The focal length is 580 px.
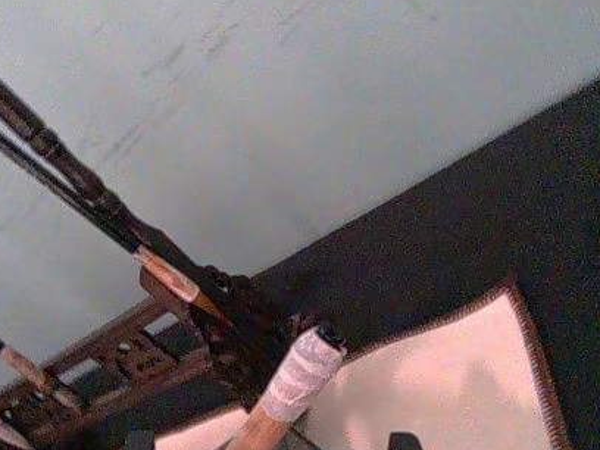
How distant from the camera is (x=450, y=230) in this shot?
37.1 cm

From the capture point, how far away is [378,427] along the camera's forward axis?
0.286 meters

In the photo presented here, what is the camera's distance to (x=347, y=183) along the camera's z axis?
448 millimetres

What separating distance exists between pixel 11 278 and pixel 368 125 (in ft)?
1.244

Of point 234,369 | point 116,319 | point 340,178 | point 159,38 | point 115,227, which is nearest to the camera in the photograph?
point 115,227

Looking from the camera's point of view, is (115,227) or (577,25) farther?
(577,25)

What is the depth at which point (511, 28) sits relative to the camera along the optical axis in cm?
37.5

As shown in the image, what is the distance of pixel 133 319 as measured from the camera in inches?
12.75

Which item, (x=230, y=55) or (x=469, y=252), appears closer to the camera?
(x=469, y=252)

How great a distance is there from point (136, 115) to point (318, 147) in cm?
13.9

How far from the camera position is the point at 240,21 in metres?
0.385

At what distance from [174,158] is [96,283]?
0.560 feet

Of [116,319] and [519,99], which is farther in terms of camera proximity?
[519,99]

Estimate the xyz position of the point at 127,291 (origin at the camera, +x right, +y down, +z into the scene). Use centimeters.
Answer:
(-16.6, 6.4, 54.2)

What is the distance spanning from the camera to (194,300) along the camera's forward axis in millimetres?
289

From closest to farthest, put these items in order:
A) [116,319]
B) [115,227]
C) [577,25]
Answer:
1. [115,227]
2. [116,319]
3. [577,25]

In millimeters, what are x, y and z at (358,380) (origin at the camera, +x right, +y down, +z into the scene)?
(32, 86, 320)

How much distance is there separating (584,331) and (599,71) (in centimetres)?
20.0

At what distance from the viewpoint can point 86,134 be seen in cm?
44.6

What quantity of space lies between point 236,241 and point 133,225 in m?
0.215

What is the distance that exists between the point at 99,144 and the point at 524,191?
0.308 meters

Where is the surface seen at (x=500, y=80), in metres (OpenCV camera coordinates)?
(0.128, -0.093, 0.393)

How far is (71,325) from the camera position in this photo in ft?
1.903
